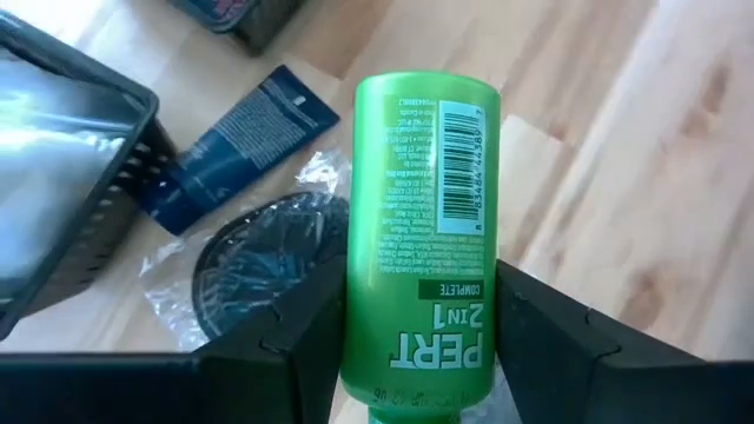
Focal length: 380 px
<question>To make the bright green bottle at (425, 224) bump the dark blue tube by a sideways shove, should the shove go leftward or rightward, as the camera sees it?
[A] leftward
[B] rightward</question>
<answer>[A] leftward</answer>
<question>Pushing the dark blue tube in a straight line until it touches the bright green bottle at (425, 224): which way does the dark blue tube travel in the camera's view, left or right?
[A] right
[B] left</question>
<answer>[A] right</answer>
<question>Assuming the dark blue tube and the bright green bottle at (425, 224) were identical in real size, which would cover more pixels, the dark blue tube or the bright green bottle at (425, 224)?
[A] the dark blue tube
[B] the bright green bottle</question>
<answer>[B] the bright green bottle</answer>
